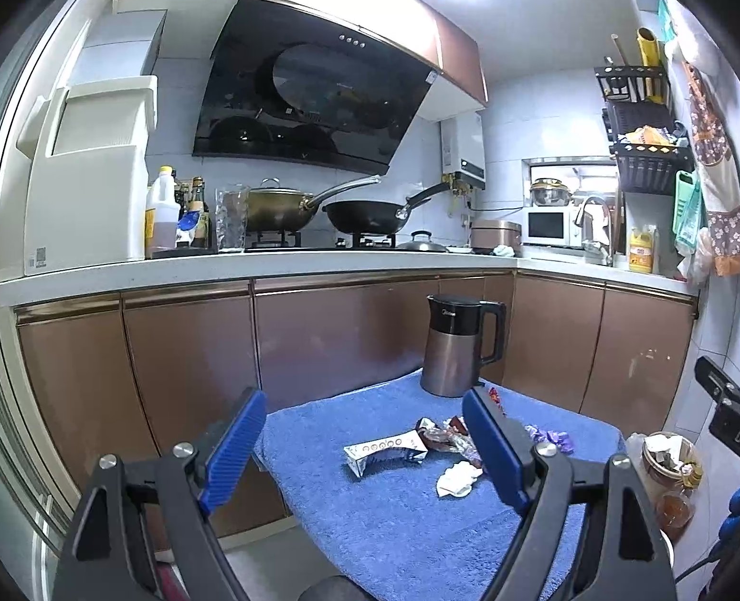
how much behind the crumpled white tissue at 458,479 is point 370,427 18.8 cm
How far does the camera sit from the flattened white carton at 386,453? 42.6 cm
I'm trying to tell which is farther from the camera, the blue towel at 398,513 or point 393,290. point 393,290
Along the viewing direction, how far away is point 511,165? 169.0 cm
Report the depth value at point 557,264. 108.6 cm
